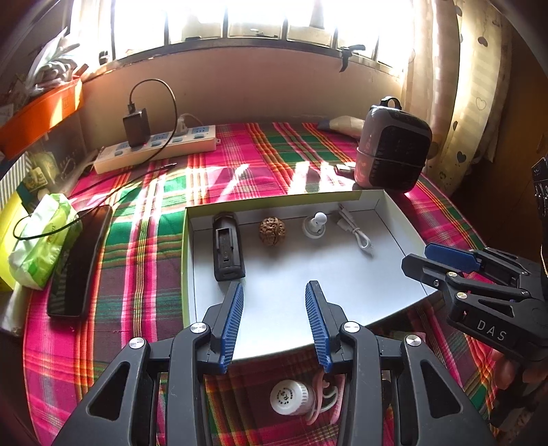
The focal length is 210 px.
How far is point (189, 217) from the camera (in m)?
0.20
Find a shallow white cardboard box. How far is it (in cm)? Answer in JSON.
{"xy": [372, 288], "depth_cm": 19.0}
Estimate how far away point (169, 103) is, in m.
0.39
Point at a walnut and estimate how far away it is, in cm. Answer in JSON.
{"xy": [271, 228], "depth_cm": 20.1}
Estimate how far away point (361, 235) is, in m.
0.23
